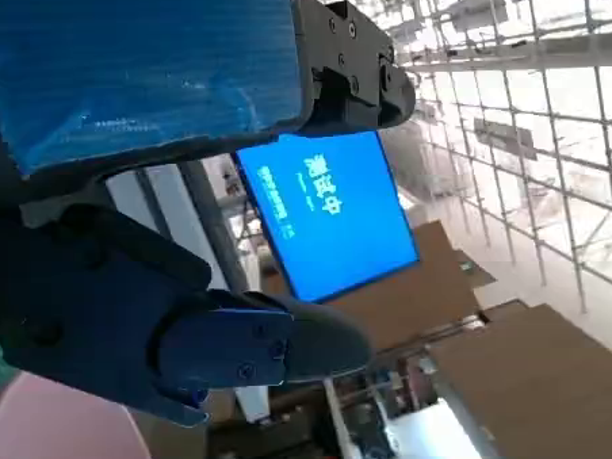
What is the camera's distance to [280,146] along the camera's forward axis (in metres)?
1.245

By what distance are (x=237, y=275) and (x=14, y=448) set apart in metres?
0.967

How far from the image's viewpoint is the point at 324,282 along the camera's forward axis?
4.374 feet

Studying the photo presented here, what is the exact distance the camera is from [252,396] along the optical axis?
119.6 cm

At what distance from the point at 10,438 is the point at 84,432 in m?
0.038

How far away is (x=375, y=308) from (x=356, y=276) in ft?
7.988

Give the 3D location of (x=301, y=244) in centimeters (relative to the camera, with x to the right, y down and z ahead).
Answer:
(-1.1, 3.6, 130.9)

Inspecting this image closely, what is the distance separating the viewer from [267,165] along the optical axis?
125.2cm

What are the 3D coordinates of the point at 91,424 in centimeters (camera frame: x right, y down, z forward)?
(-12.4, 11.3, 30.8)

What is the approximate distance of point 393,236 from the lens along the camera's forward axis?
1.343m

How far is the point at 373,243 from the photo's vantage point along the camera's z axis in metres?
1.336

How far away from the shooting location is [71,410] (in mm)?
306

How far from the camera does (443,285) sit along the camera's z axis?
12.347ft

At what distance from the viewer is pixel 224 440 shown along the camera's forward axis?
3.133 meters

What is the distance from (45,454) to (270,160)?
39.20 inches

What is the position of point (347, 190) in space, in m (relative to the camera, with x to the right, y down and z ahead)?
(0.102, -0.096, 1.301)
